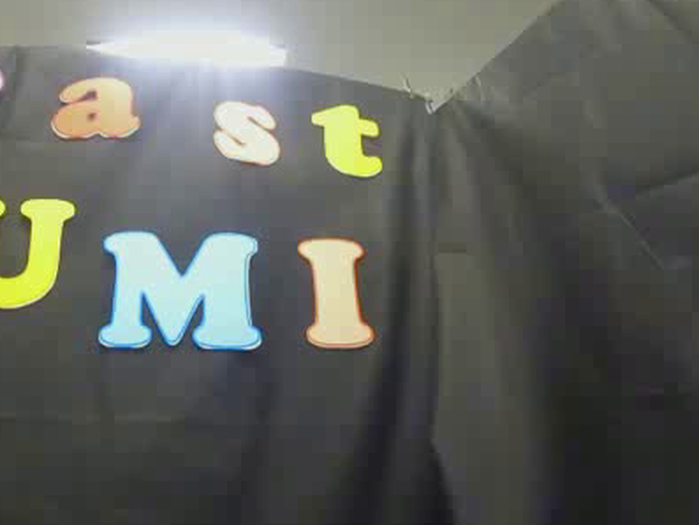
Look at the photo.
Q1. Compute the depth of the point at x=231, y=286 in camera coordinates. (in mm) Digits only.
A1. 1257

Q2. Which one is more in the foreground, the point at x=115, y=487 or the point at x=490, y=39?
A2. point at x=115, y=487

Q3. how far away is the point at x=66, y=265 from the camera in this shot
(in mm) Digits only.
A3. 1169

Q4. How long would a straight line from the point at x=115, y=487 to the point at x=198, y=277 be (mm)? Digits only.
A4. 549

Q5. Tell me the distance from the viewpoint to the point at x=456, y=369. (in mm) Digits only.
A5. 1191

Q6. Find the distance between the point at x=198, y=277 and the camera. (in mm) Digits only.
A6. 1243

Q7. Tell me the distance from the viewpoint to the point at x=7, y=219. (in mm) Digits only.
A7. 1181

